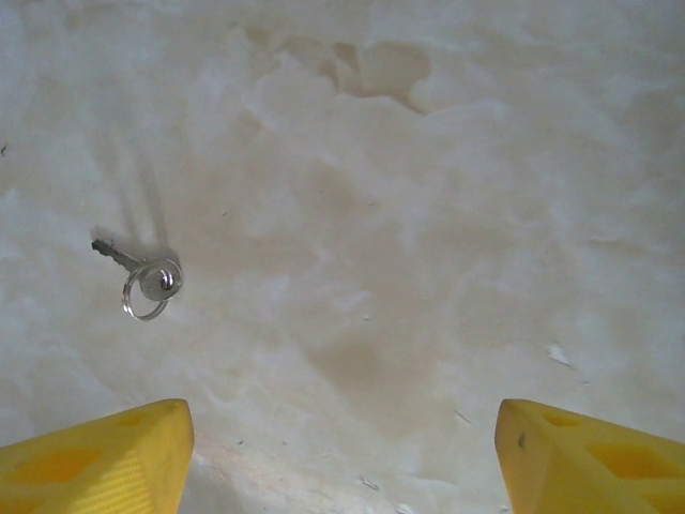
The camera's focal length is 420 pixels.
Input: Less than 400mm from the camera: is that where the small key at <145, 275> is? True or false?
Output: True
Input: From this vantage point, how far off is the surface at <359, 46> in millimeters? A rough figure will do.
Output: Approx. 167mm
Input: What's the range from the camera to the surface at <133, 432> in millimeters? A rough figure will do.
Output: Approx. 74mm
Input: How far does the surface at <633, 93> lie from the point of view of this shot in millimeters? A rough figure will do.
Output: Approx. 163mm
